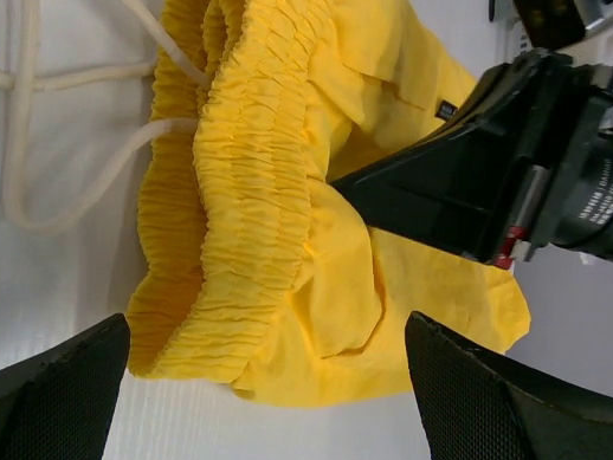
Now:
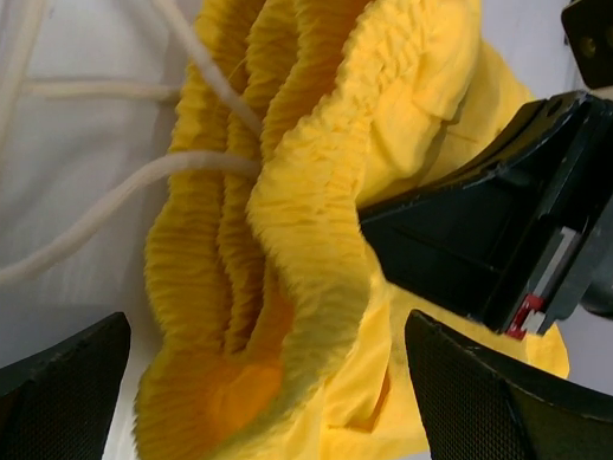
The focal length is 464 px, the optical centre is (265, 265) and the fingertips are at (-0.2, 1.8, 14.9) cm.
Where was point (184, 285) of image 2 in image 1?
[169, 230]
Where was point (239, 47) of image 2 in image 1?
[197, 36]
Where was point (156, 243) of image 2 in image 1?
[144, 195]
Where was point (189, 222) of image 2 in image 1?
[171, 178]
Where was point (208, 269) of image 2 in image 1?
[191, 217]
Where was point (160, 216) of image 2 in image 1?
[147, 174]
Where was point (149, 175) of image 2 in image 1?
[138, 141]
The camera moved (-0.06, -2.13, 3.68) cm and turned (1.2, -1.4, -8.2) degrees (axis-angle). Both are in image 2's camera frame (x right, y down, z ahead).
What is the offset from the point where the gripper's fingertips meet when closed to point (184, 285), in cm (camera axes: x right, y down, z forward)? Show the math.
Match in image 1: (169, 230)
Lens distortion: small
Corrected for the turn = (169, 230) rotated by (-1.2, 1.4, 8.2) degrees = (186, 227)
Disparity in y = 227 - 285 = -58 px
Pixels from centre = 227 - 265 = -38 px
Depth = (focal length * move down - pixels from centre * move ahead) / disparity = (464 * (-2.13) - (-38) * 3.68) / (-58) = (-988.32 - (-139.84)) / (-58) = -848.48 / (-58) = 14.6 cm
Right of the camera = (x - centre x) * depth / focal length = (184 - 265) * 14.6 / 464 = -2.5 cm
Down from the camera = (y - centre y) * depth / focal length = (285 - 265) * 14.6 / 464 = 0.6 cm
Offset = (right, down, depth) - fingertips = (-2.5, 0.6, 14.6) - (-0.2, 1.8, 14.9) = (-2.3, -1.2, -0.3) cm
Would closing now pinch that exact spot? maybe
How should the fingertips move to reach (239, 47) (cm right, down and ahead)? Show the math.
Match in image 1: (197, 36)
Lens distortion: small
Corrected for the turn = (197, 36) rotated by (-1.2, 1.4, 8.2) degrees = (241, 42)
Disparity in y = 42 - 47 = -5 px, too small to triangulate
Depth ≈ 15.3 cm
Right of the camera = (x - centre x) * depth / focal length = (239 - 265) * 15.3 / 464 = -0.9 cm
Down from the camera = (y - centre y) * depth / focal length = (47 - 265) * 15.3 / 464 = -7.2 cm
Offset = (right, down, depth) - fingertips = (-0.9, -7.2, 15.3) - (-0.2, 1.8, 14.9) = (-0.7, -9.0, 0.4) cm
Would closing now pinch that exact spot? no
